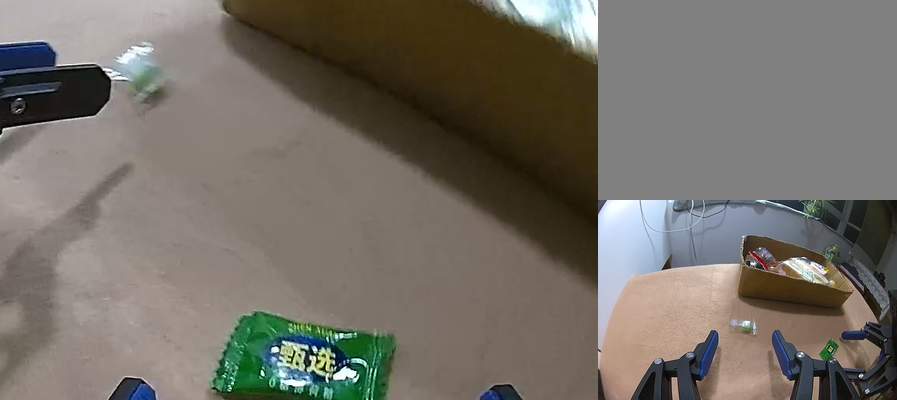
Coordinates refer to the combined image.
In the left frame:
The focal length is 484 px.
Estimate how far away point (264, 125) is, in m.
0.184
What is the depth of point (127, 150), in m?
0.186
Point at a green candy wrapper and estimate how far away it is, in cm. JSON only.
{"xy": [304, 366], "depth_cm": 12.7}
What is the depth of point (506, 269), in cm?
14.3
